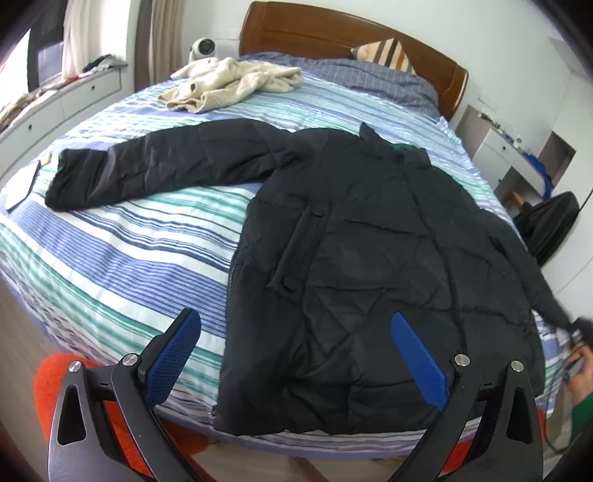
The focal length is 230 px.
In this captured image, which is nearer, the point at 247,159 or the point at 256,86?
the point at 247,159

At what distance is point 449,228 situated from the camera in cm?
31.9

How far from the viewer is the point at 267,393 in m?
0.12

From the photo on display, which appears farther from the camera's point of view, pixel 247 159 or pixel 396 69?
pixel 396 69

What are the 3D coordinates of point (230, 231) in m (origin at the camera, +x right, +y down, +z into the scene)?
(-0.074, -0.017, 0.259)

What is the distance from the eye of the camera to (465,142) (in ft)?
4.53

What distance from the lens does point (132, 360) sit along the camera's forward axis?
0.06 meters

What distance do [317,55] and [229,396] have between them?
187.7cm

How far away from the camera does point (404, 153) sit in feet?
1.61

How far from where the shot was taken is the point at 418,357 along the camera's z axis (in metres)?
0.07

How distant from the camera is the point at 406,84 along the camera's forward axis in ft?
3.61

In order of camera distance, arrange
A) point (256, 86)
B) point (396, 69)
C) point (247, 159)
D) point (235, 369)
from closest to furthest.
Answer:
point (235, 369) → point (247, 159) → point (256, 86) → point (396, 69)

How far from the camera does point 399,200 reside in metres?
0.34

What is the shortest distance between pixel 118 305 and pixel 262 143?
313mm

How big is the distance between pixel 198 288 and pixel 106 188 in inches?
8.58

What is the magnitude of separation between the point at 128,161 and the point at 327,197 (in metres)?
0.31

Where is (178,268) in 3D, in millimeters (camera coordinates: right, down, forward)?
(-114, 22, 204)

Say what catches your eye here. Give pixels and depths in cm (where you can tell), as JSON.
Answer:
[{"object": "striped bed", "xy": [129, 252], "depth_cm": 20.6}, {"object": "black quilted jacket", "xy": [370, 259], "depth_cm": 23.4}, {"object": "white desk", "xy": [511, 156]}, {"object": "wooden headboard", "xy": [352, 33]}, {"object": "cream garment", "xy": [230, 85]}, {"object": "dark coat", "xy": [548, 226]}]
